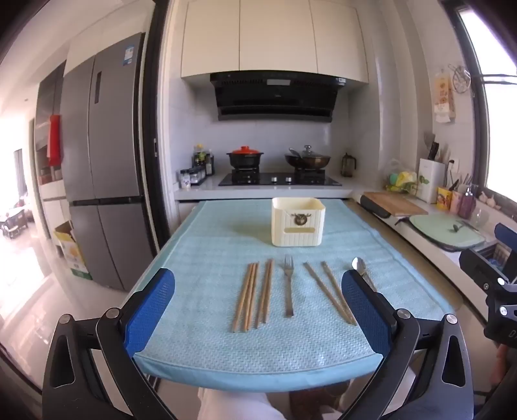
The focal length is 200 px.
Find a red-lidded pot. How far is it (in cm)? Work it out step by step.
Location: (245, 158)
Opposite edges: (229, 158), (260, 156)
Apparent span = √((260 - 229)² + (158 - 156)²) = 31 px
True span ≈ 19.7 cm
Depth = focal length · true span / apparent span = 200 · 19.7 / 31 = 127.1 cm
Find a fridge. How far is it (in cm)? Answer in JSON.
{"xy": [101, 169], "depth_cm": 95.2}
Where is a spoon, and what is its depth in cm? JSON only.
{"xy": [358, 263], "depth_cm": 47.9}
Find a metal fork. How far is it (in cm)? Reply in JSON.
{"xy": [288, 261], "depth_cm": 54.0}
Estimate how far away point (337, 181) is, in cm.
128.4
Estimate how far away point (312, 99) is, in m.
1.242
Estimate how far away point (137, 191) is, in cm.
100.1
